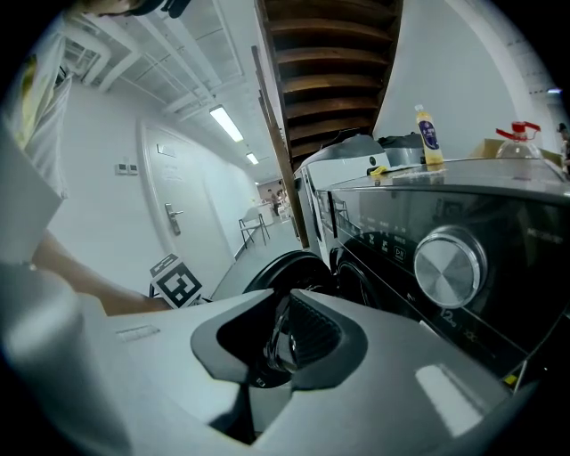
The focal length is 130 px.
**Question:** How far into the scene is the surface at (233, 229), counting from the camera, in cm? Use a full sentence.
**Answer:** The range from the camera to the surface at (233, 229) is 256.4 cm.

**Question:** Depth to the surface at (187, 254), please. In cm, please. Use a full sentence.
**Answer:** From where the picture was taken, the surface at (187, 254) is about 127.8 cm away.

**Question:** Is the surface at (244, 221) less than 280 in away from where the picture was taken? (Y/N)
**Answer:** Y.

